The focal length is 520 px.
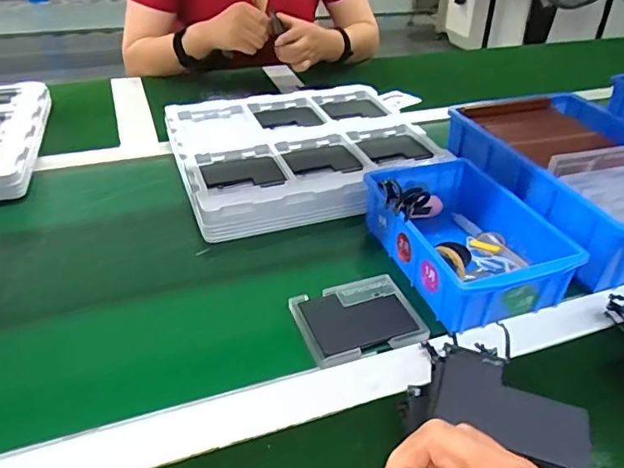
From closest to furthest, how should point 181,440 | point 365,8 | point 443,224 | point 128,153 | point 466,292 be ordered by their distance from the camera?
point 181,440
point 466,292
point 443,224
point 128,153
point 365,8

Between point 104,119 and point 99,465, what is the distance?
1.864 feet

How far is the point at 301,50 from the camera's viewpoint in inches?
33.30

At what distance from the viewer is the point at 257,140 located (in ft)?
2.164

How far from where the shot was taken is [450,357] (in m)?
0.353

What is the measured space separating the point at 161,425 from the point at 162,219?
25.8cm

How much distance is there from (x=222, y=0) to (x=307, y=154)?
486 millimetres

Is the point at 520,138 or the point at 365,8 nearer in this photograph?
the point at 520,138

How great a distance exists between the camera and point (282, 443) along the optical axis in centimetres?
36.0

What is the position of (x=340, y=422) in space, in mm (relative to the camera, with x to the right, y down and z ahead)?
(21, 136, 376)

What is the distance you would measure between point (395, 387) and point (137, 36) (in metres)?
0.818

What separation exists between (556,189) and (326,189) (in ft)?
0.768

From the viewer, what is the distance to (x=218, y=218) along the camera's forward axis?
532 millimetres

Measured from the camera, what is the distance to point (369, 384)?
0.398 meters

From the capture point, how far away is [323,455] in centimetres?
35.6

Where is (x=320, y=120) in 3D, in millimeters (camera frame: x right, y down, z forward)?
(12, -159, 719)

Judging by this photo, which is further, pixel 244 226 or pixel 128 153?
pixel 128 153

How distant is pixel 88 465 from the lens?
34.3 centimetres

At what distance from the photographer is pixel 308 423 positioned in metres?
0.374

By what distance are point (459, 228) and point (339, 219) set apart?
13.4 centimetres

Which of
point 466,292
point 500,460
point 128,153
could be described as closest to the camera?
point 500,460

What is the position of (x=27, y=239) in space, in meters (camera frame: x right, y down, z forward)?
(-0.290, 0.006, 0.537)

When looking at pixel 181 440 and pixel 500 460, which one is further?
pixel 181 440
